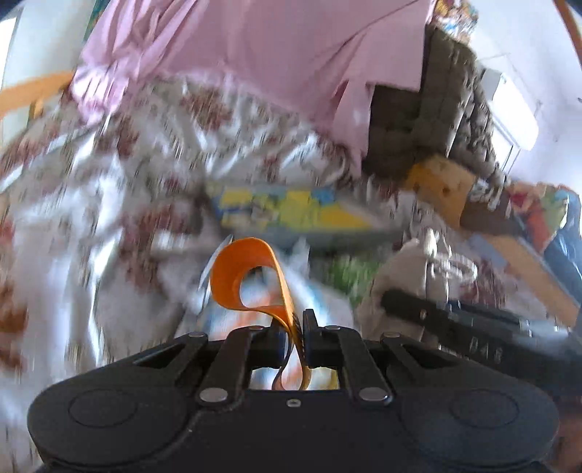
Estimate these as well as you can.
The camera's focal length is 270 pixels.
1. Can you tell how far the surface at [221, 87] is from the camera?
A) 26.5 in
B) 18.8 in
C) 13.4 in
A)
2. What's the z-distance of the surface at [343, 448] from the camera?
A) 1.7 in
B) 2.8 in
A)
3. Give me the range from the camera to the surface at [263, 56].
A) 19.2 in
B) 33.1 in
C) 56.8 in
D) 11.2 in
B)
